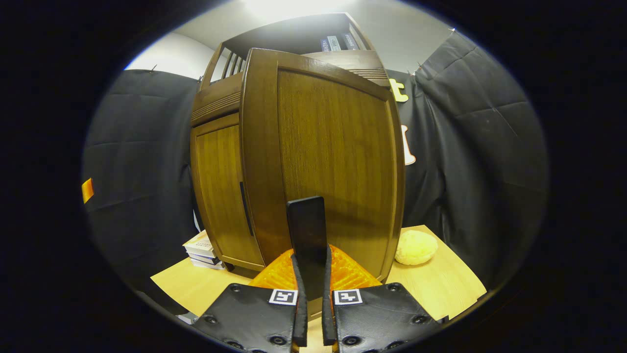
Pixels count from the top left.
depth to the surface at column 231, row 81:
31.3 cm
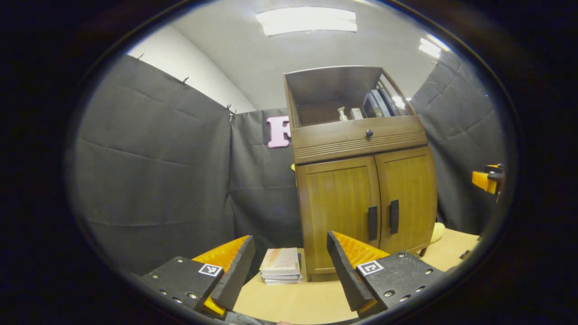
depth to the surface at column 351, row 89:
79.0 cm
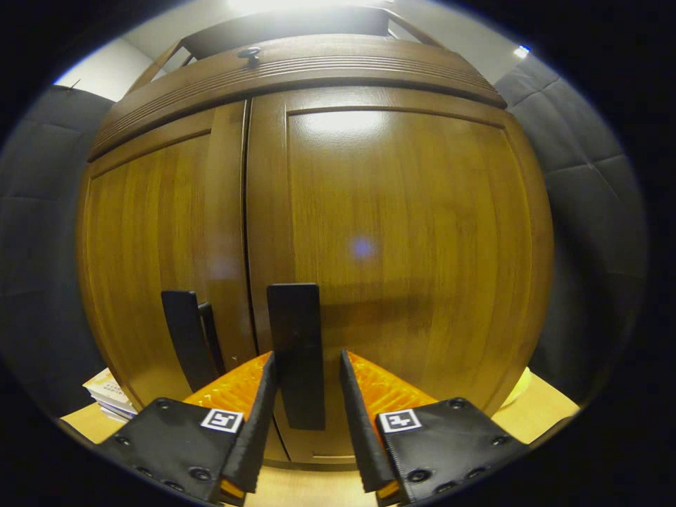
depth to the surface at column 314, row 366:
12.5 cm
